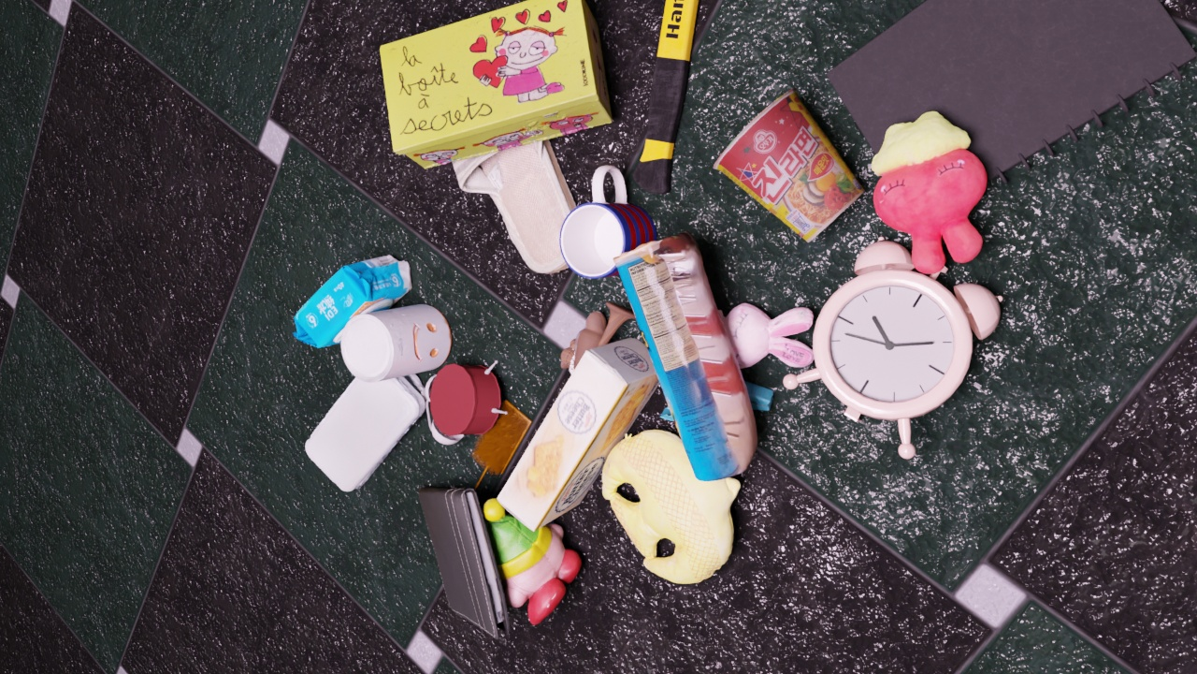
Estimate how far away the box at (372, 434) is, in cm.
110.1
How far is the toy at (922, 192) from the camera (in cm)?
72.5
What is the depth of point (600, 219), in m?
0.841
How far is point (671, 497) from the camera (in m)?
0.863
